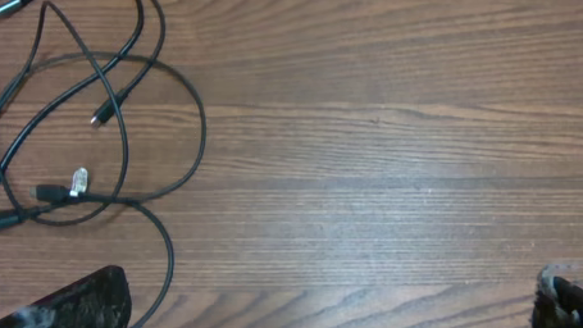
Operator: What distance separates the surface at x=123, y=176 from the camera? [centimetres] Format: JSON
Robot: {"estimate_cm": 36.2}
Operator: Report the depth value at the surface at x=405, y=21. [centimetres] Format: JSON
Robot: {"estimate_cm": 40.9}
Operator: Give the depth of the surface at x=542, y=87 relative to the camera. [centimetres] Format: JSON
Robot: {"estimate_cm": 38.4}
Operator: How far does the surface at x=296, y=156 lie from the point of view of this shot? [centimetres] Format: JSON
Robot: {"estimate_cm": 36.5}
